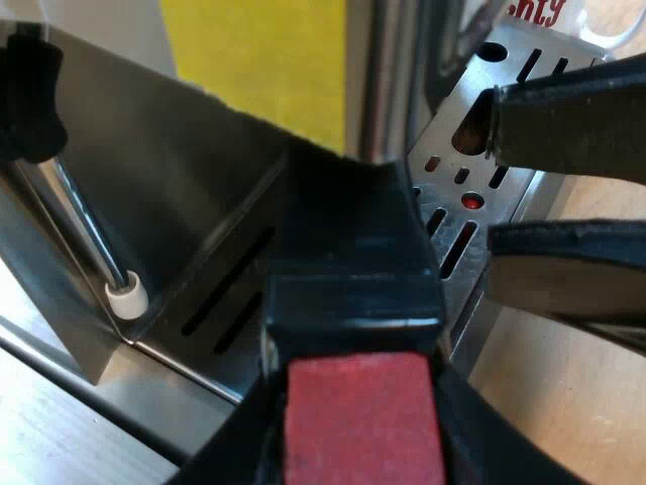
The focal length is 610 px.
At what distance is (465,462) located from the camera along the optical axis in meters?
0.077

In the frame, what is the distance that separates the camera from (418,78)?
0.071 metres

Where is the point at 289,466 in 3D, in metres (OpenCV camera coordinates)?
(-0.005, 0.026, 0.078)

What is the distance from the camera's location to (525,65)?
1.186ft

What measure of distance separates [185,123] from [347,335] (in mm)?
163

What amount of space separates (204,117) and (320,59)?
17.1 centimetres

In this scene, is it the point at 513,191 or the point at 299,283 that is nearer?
the point at 299,283

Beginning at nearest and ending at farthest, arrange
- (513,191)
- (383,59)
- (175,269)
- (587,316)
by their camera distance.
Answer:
(383,59), (587,316), (175,269), (513,191)

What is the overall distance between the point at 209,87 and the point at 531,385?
0.850 feet

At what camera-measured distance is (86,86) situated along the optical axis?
17.6cm

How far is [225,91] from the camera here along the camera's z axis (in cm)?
8.2

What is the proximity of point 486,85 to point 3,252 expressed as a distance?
0.268 meters

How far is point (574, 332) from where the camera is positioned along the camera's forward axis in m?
0.318

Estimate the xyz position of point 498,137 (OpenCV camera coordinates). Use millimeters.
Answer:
(46, -33, 170)

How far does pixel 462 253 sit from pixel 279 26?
222 mm

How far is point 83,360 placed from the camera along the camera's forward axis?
0.232 metres

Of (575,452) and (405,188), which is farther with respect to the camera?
(575,452)

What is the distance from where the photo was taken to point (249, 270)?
271 mm

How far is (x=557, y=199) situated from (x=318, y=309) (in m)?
0.265

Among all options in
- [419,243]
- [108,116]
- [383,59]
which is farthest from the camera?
[108,116]

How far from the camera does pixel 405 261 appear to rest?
89mm

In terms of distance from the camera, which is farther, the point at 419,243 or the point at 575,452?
the point at 575,452

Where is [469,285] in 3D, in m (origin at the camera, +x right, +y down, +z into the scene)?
(0.061, 0.012, 0.269)
